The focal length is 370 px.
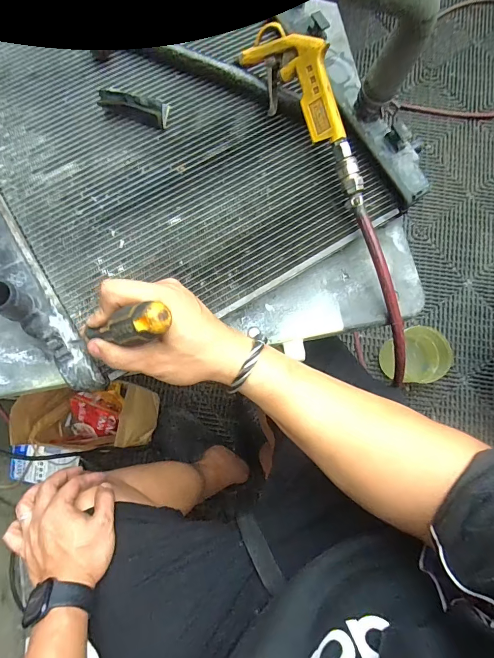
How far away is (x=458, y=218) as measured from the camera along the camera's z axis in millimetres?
1148

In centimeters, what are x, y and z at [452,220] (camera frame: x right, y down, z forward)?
(63.7, -33.6, 113.6)

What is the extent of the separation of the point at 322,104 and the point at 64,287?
0.325 meters

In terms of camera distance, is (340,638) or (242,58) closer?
(340,638)

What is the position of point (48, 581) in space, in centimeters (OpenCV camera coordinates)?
(-21.5, 27.3, 39.7)

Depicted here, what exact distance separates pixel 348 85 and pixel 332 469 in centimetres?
42.3

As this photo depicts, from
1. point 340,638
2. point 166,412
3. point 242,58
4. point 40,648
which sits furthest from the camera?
point 166,412

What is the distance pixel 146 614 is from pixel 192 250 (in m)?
0.412

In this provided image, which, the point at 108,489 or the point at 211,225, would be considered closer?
the point at 211,225

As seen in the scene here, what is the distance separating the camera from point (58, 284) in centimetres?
38.1

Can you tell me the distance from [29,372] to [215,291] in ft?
0.744

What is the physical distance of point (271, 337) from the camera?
416mm

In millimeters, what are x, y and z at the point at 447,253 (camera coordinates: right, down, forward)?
(605, -230, 1111)

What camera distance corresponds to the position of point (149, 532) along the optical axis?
453mm

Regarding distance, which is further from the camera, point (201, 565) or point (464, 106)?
point (464, 106)

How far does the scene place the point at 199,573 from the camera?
431 mm

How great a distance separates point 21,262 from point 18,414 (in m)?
0.539

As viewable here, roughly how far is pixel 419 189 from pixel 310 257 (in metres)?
0.147

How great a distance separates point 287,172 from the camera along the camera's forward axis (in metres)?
0.417

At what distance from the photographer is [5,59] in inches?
16.89

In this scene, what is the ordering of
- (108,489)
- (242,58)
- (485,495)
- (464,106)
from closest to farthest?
(485,495) → (242,58) → (108,489) → (464,106)

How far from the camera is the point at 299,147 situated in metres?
0.421

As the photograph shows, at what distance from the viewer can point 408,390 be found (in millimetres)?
1023
